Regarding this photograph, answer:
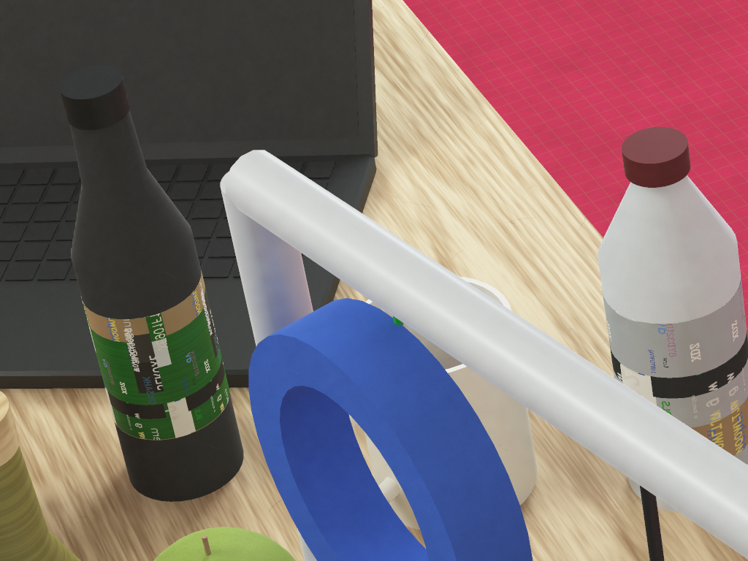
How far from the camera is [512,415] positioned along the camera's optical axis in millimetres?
1405

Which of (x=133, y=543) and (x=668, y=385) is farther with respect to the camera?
(x=133, y=543)

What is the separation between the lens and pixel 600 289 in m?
1.566

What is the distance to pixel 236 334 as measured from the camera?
5.132 feet

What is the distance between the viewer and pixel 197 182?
1691mm

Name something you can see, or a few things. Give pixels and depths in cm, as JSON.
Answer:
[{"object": "bottle", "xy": [146, 304], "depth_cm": 140.6}]

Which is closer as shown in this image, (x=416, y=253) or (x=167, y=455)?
(x=416, y=253)

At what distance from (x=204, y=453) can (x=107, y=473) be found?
66mm

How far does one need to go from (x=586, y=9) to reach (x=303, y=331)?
2370 millimetres

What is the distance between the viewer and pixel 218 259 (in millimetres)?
1624

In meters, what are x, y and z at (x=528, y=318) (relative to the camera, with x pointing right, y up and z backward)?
(0.082, -0.020, -1.555)

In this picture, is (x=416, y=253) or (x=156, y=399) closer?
(x=416, y=253)

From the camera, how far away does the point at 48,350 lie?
1.579 m

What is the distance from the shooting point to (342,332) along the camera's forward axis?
2.747 ft

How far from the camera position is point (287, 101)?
1696 mm

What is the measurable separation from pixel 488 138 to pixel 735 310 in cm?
37.4

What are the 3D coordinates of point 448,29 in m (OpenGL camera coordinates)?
(0.081, 0.273, -3.192)

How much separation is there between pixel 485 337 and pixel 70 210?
930mm
